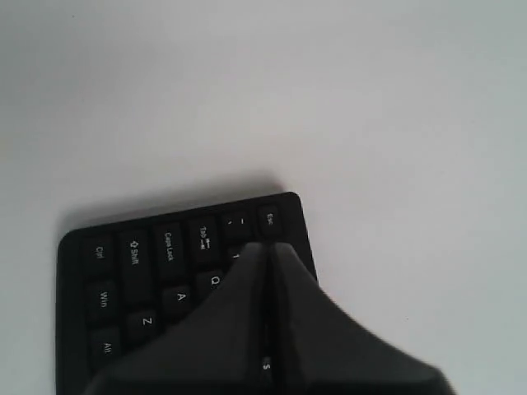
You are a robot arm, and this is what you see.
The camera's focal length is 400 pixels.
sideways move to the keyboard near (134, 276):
left 7 cm
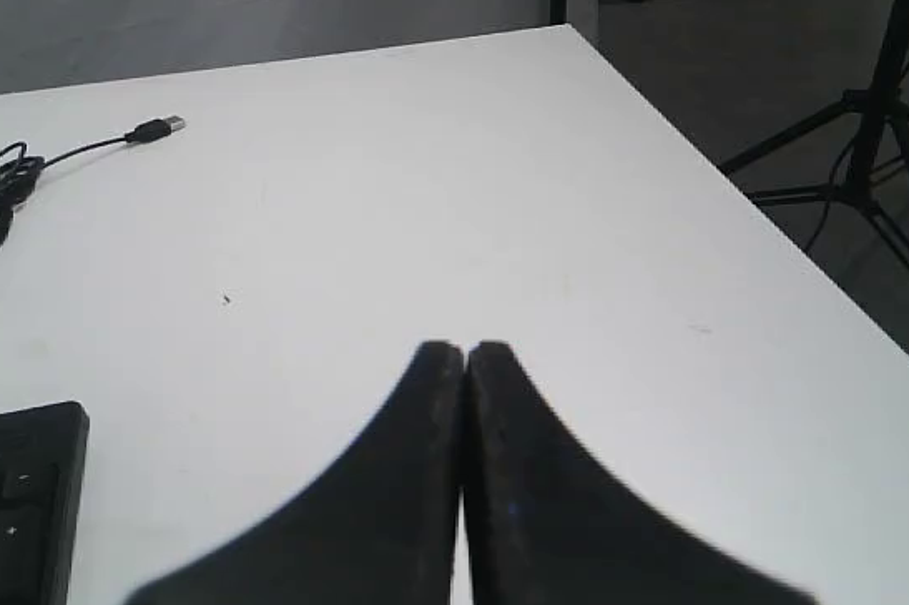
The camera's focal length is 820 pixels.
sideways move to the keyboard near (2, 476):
left 16 cm
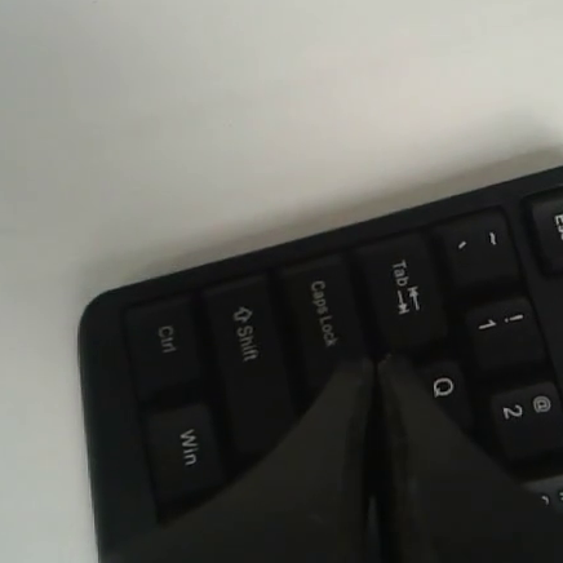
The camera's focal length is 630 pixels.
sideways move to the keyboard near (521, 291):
right 3 cm
